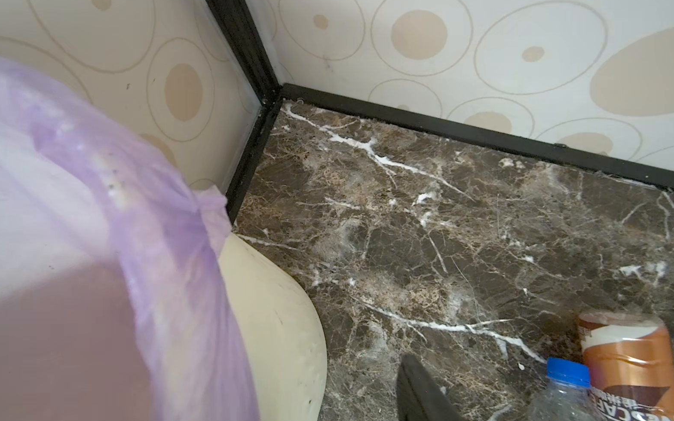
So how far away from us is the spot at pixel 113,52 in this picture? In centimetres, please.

24.0 centimeters.

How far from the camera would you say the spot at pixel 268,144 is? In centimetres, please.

40.6 centimeters.

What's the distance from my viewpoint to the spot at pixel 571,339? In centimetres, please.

31.0 centimeters.

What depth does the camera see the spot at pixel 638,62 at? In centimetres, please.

27.2 centimeters.

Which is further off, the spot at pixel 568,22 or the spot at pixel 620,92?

The spot at pixel 620,92.

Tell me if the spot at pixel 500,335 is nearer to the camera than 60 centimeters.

Yes.

